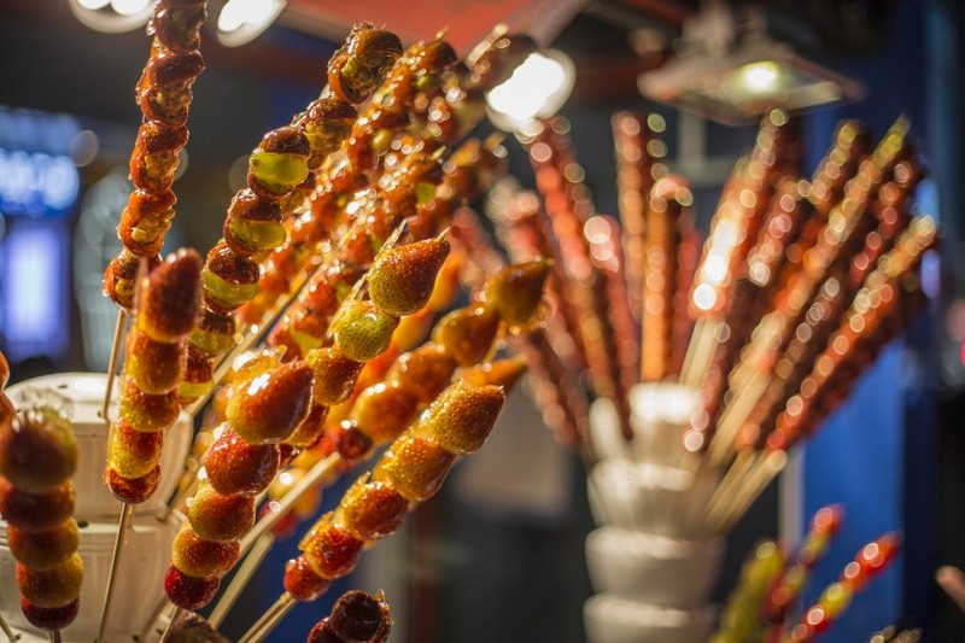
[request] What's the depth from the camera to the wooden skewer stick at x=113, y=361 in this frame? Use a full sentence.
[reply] The camera sees the wooden skewer stick at x=113, y=361 at a depth of 0.89 m.
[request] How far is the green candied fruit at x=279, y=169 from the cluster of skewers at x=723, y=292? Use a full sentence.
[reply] From the green candied fruit at x=279, y=169 to the cluster of skewers at x=723, y=292 it is 0.86 m.
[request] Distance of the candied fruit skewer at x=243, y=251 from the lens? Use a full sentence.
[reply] Looking through the camera, the candied fruit skewer at x=243, y=251 is about 0.84 m away.
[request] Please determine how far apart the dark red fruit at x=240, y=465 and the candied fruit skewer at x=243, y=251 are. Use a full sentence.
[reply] The straight-line distance between the dark red fruit at x=240, y=465 and the candied fruit skewer at x=243, y=251 is 0.12 m.
